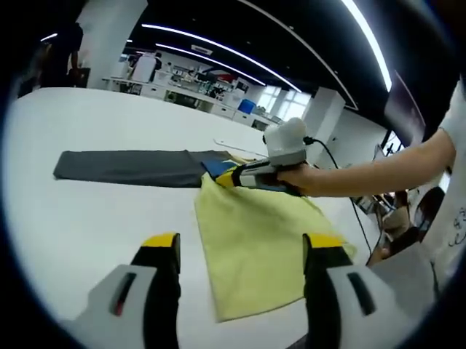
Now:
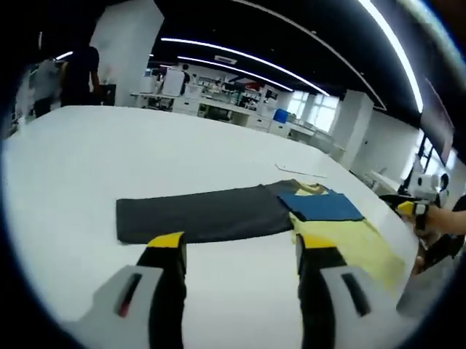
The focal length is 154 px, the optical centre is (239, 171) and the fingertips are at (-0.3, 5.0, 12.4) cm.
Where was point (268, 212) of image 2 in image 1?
[182, 171]
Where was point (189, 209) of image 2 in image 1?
[114, 161]
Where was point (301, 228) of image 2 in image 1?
[211, 187]
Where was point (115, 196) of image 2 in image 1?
[62, 150]
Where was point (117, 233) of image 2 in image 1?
[54, 170]
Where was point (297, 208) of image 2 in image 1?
[216, 172]
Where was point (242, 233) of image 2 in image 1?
[148, 181]
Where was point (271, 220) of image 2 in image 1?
[182, 177]
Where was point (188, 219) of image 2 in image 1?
[111, 167]
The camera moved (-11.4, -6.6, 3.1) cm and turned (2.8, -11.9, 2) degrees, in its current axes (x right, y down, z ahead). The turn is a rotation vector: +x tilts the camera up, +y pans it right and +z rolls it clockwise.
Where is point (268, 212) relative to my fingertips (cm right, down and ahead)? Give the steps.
Same point in image 1: (182, 171)
Lens distortion: too large to triangulate
Depth by eye: about 30.1 cm
Right of the camera: about 5.8 cm
Down from the camera: about 8.5 cm
From the fingertips = (right, down, depth) - fingertips = (5.8, 8.5, 30.1) - (-0.3, 5.0, 12.4) = (6.1, 3.5, 17.7) cm
If I closed now, would that point be between the fingertips? no
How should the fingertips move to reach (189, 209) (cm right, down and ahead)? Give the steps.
Same point in image 1: (114, 161)
Lens distortion: too large to triangulate
Depth by eye: about 24.8 cm
Right of the camera: about -8.6 cm
Down from the camera: about 6.6 cm
From the fingertips = (right, down, depth) - fingertips = (-8.6, 6.6, 24.8) - (-0.3, 5.0, 12.4) = (-8.3, 1.6, 12.4) cm
If I closed now, would that point be between the fingertips? no
